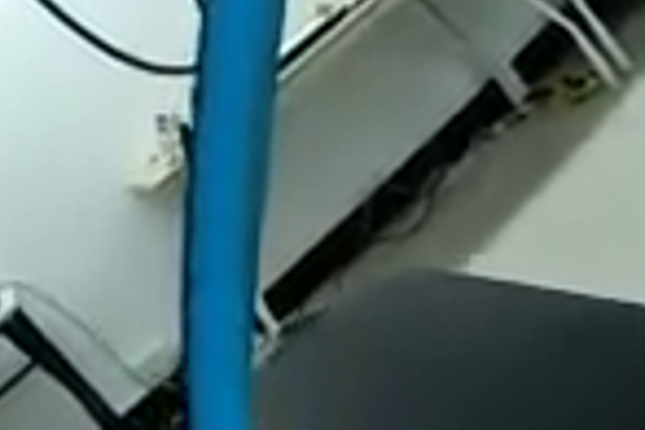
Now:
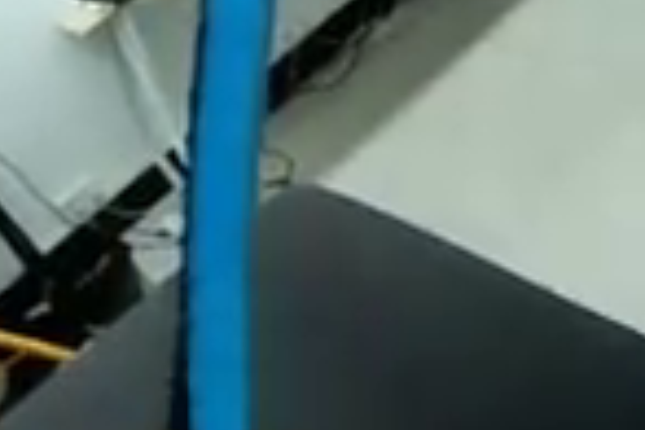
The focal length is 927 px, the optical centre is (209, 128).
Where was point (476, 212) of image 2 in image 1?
hidden
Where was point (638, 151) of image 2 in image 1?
out of view
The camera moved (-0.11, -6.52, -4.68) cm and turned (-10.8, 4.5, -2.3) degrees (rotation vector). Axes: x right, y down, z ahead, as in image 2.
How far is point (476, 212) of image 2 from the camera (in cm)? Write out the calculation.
Same point in image 1: hidden, so can't triangulate
Depth ≈ 198.6 cm
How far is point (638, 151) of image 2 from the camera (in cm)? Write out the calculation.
Same point in image 1: out of view, so can't triangulate
Depth ≈ 175.4 cm
